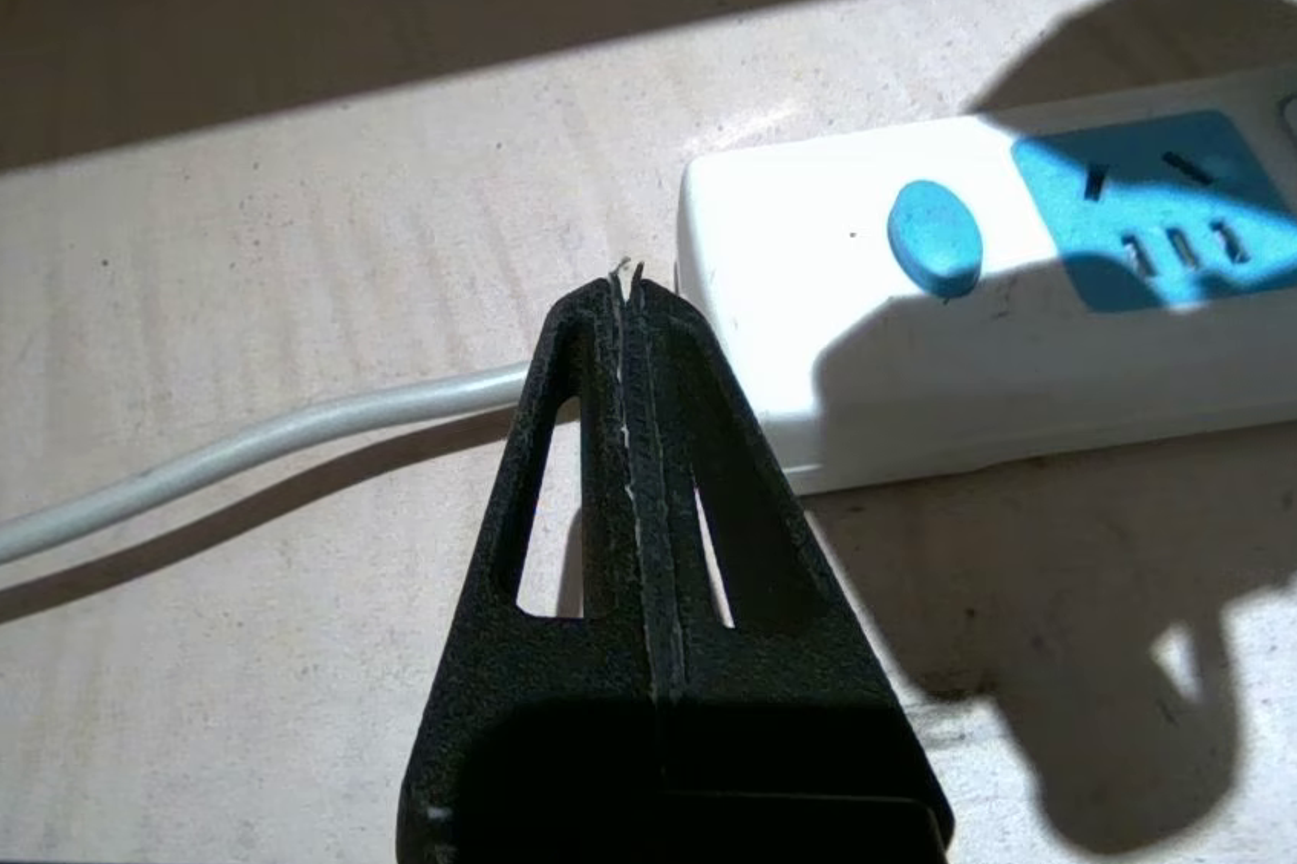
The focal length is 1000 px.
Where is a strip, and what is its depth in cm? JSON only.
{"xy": [933, 368], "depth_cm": 13.2}
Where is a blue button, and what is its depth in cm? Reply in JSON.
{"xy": [933, 238], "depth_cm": 13.7}
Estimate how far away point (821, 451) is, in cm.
13.9
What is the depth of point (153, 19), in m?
0.251
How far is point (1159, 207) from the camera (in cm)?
13.8
